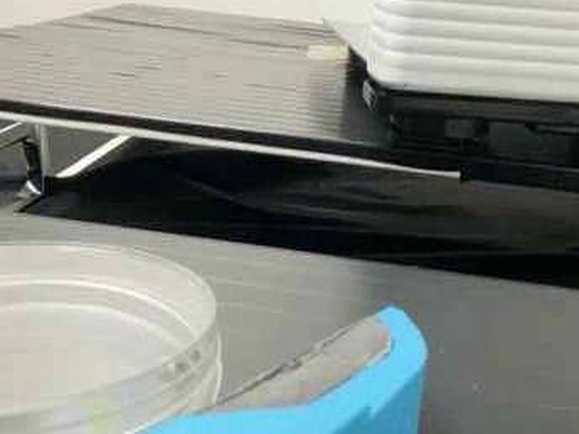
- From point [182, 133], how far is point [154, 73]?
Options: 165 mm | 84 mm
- 165 mm
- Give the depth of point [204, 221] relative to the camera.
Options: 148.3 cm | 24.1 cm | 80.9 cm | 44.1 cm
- 80.9 cm
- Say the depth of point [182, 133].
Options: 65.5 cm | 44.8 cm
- 44.8 cm
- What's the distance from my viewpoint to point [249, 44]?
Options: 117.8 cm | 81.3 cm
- 81.3 cm
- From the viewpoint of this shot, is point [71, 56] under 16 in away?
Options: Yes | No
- No
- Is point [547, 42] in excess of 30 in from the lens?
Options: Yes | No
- No
